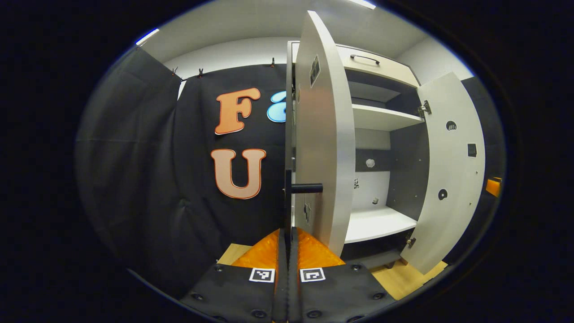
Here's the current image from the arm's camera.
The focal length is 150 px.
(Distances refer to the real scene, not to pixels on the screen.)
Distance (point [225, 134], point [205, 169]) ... 26.7 centimetres
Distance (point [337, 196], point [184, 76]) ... 137.4 centimetres
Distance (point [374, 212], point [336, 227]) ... 57.5 centimetres
